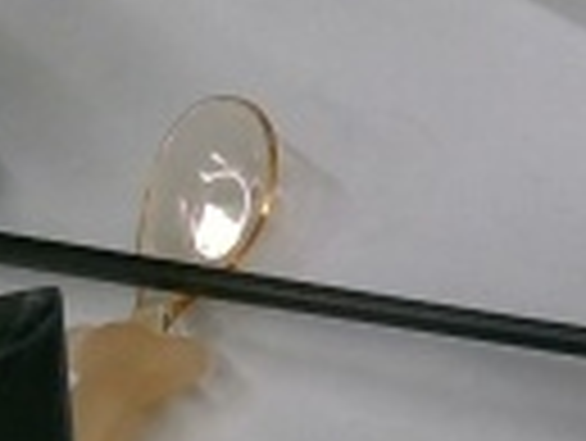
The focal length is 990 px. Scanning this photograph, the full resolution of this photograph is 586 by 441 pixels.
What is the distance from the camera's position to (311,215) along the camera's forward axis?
0.639 feet

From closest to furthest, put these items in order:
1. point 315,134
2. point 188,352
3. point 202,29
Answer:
1. point 188,352
2. point 315,134
3. point 202,29

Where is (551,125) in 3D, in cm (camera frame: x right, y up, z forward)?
(5.3, 1.9, 19.7)

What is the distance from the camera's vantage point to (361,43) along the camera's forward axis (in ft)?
0.751

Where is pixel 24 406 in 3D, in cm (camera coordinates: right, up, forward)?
(-2.0, -1.4, 7.8)

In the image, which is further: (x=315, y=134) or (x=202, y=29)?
(x=202, y=29)

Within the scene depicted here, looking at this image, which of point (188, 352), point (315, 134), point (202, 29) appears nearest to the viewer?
point (188, 352)

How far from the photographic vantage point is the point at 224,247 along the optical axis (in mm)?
193

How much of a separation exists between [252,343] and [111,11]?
4.67 inches

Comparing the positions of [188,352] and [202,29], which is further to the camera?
[202,29]

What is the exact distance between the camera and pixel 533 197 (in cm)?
18.5

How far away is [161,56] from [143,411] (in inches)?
3.94

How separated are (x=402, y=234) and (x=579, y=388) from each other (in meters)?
0.047

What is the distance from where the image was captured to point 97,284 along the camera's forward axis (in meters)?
0.196

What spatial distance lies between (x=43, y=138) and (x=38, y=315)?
15.6 cm

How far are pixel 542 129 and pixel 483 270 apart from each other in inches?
1.49

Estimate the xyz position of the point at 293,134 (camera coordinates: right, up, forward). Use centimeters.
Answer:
(0.1, 1.8, 21.3)

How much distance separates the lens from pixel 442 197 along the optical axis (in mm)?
190

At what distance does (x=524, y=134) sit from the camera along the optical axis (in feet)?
0.646

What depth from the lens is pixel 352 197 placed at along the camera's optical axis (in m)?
0.196

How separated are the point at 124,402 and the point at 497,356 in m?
0.063

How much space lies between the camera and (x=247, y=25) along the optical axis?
244mm
